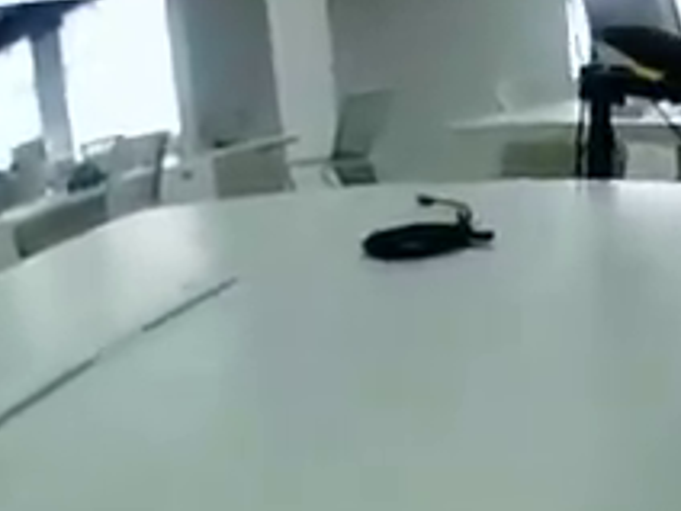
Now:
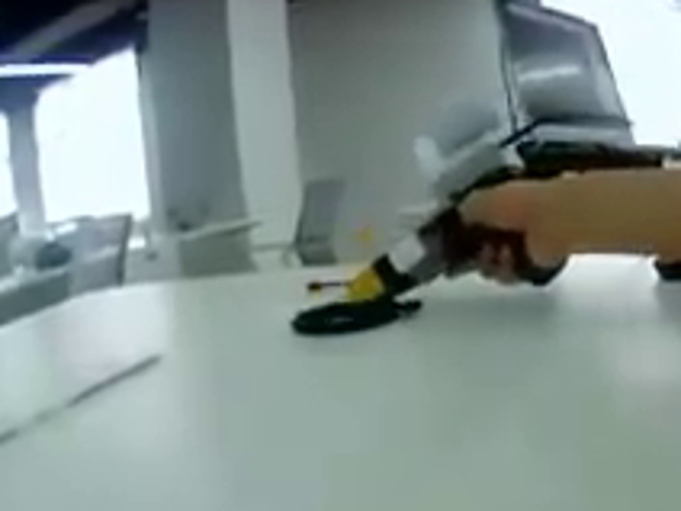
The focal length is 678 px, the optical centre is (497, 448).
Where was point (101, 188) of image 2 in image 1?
[130, 109]
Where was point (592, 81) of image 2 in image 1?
[653, 3]
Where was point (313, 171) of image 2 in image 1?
[350, 86]
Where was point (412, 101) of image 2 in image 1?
[455, 16]
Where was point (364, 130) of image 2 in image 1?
[401, 45]
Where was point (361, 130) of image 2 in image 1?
[398, 45]
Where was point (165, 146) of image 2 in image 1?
[198, 64]
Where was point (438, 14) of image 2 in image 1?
out of view
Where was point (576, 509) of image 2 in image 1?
out of view
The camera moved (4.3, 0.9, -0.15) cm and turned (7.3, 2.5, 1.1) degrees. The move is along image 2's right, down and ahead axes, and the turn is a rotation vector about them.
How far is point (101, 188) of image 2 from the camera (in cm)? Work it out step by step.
Same point in image 1: (130, 109)
Lens distortion: too large to triangulate
Depth ≈ 526.5 cm
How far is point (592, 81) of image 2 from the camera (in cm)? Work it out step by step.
Same point in image 1: (653, 3)
Lens distortion: too large to triangulate
Depth ≈ 98.0 cm
